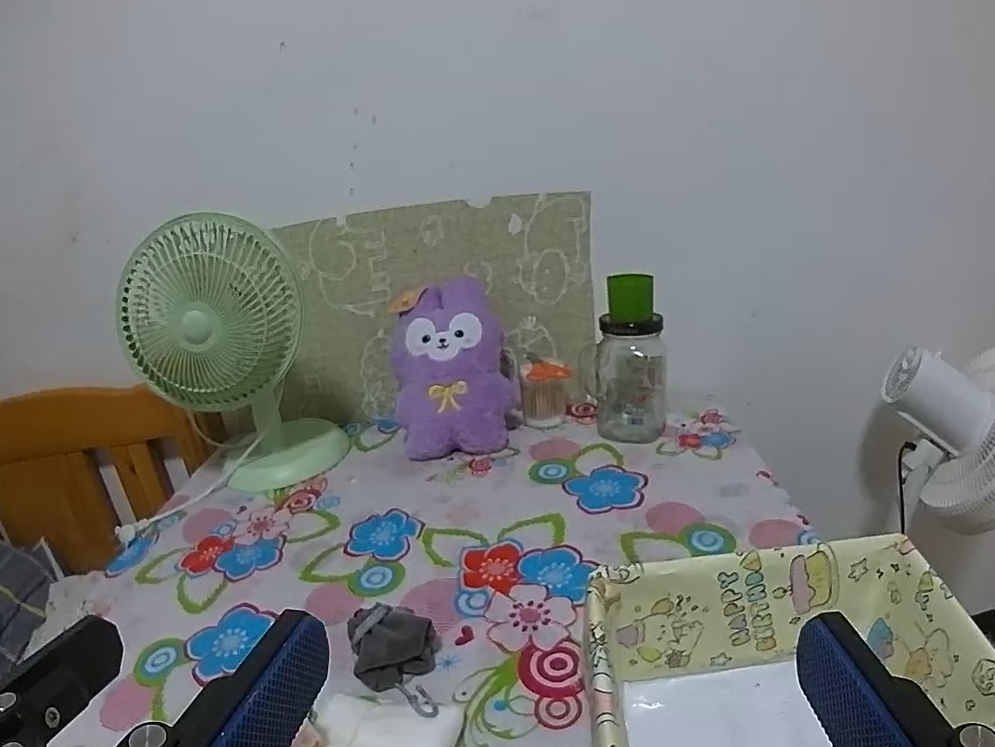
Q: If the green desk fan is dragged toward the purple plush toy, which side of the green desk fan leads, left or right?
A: right
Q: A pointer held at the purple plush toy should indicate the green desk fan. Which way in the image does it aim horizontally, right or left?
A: left
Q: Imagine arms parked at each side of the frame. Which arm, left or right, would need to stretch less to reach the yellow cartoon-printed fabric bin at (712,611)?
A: right
